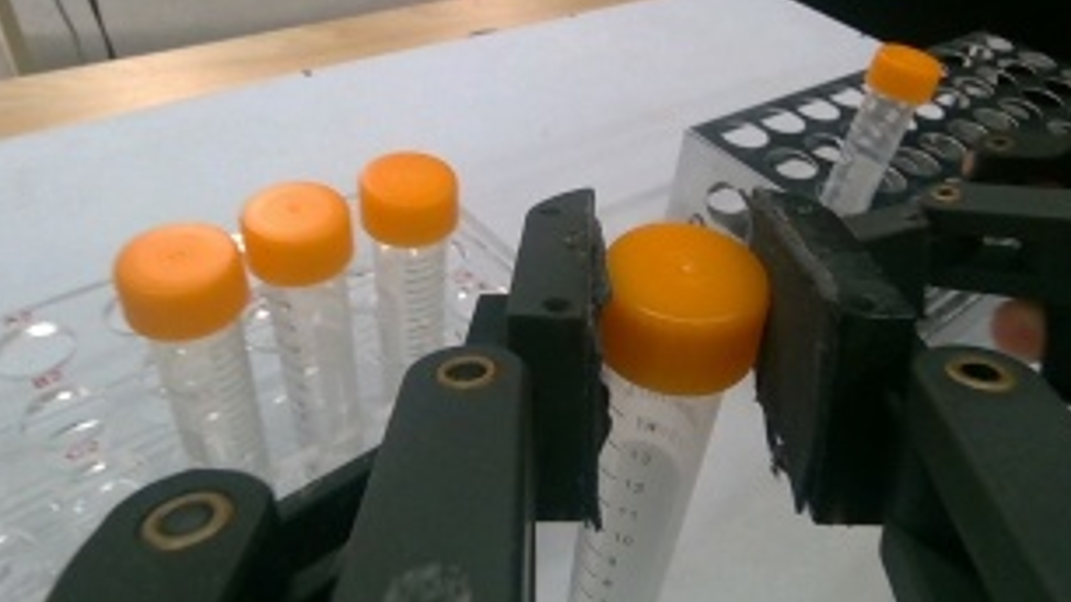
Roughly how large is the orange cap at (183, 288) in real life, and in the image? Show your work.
Actual size ≈ 2.2 cm
Endpoints: (166, 225), (197, 336)
Size in the image = √((197 - 166)² + (336 - 225)²) = 115 px
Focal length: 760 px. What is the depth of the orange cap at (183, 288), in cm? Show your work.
Distance = focal length · actual size / size in the image = 760 · 2.2 / 115 = 14.5 cm
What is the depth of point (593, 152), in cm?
40.9
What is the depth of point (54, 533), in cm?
14.6
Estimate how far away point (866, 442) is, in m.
0.08
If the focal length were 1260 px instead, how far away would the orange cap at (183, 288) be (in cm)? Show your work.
Distance = focal length · actual size / size in the image = 1260 · 2.2 / 115 = 24.1 cm
